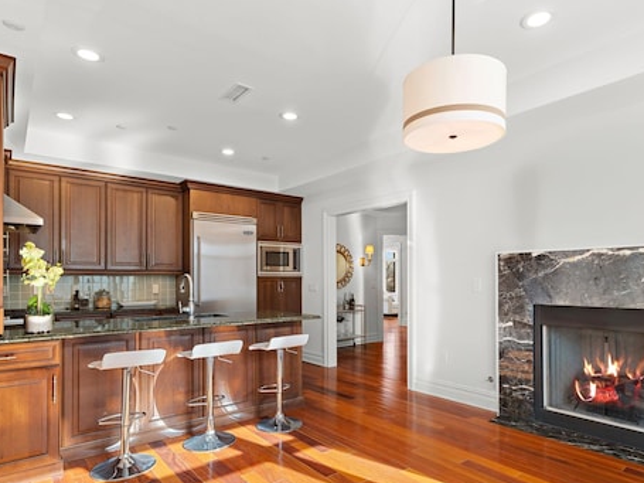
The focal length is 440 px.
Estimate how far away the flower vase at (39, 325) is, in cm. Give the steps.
Endpoints: (24, 324), (53, 324)
Real size ≈ 18.7 cm
Apparent size = 53 − 24 = 29 px
Depth = focal length × real size / apparent size = 440 × 18.7 / 29 = 283.7 cm
